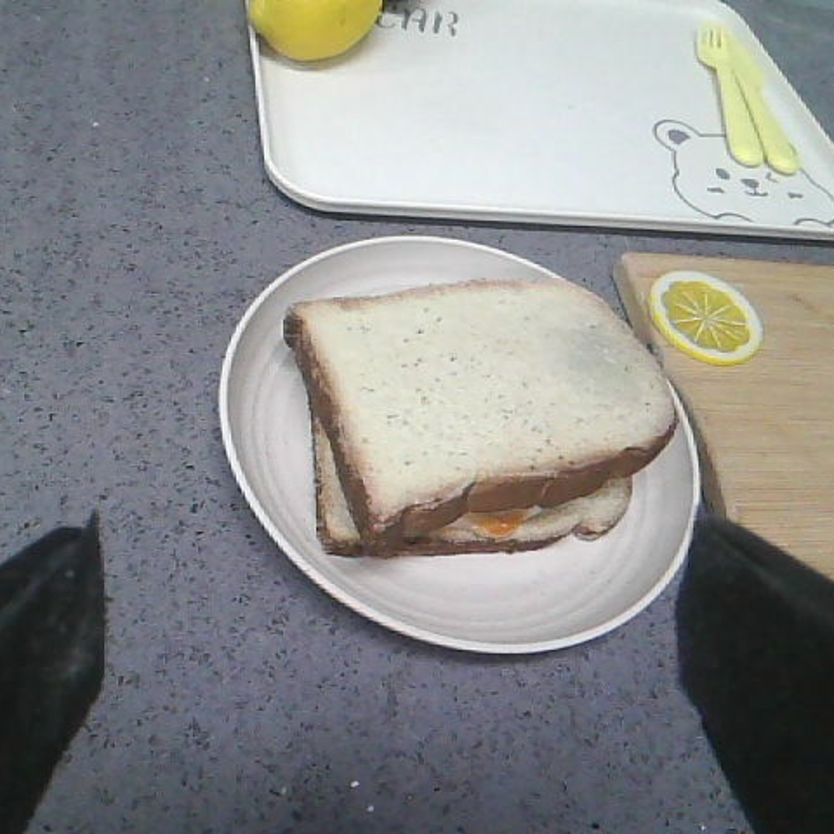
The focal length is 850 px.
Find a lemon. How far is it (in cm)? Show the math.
Location: (304, 30)
Opposite edges: (256, 30), (369, 30)
Size in the image = 369 - 256 = 113 px
Actual size: about 6.7 cm
Distance from the camera = focal length * actual size / size in the image = 850 * 6.7 / 113 = 50.4 cm
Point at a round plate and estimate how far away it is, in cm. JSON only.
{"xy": [558, 595], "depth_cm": 32.8}
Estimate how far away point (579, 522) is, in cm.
33.9
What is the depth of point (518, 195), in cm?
47.6
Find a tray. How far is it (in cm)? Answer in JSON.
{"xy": [529, 112], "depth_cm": 52.9}
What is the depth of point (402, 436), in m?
0.302
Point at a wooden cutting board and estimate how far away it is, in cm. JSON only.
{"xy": [822, 430], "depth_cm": 39.9}
